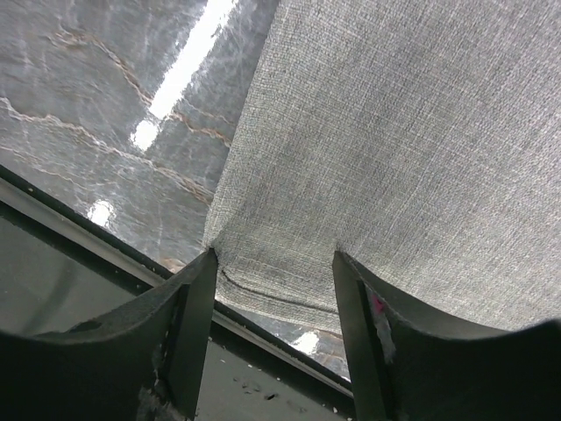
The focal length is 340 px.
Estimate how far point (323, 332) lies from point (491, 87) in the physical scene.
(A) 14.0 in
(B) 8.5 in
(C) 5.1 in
C
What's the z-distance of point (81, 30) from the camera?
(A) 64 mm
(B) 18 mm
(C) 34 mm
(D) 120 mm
D
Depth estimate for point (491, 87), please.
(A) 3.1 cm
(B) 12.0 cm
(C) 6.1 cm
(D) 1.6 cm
B
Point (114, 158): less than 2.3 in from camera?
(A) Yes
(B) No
B
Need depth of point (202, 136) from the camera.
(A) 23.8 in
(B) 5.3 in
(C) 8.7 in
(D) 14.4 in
B
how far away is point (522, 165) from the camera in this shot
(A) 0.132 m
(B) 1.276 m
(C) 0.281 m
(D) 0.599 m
A
